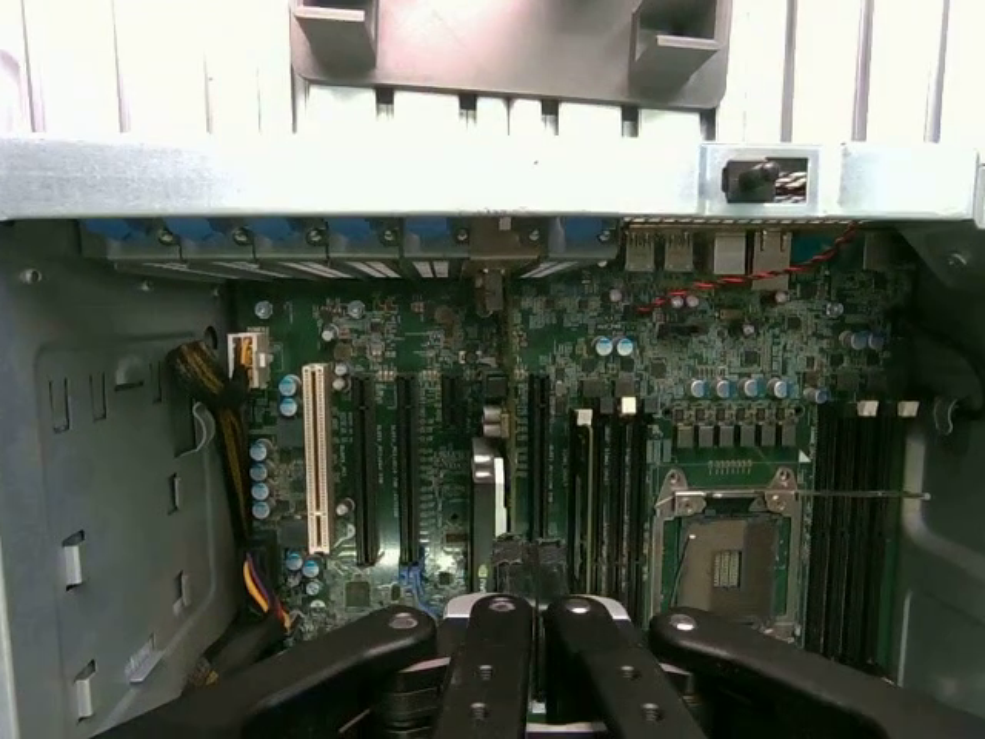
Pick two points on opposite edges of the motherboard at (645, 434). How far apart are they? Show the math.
Actual span ≈ 31.1 cm
Opposite edges: (250, 431), (892, 437)
Apparent span = √((892 - 250)² + (437 - 431)²) = 642 px
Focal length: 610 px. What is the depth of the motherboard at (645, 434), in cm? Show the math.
Depth = focal length · actual span / apparent span = 610 · 31.1 / 642 = 29.5 cm
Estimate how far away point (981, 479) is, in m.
0.265
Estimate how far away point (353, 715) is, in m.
0.092
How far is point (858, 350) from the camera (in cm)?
29.5
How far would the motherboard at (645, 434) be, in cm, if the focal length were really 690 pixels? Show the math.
Depth = focal length · actual span / apparent span = 690 · 31.1 / 642 = 33.4 cm
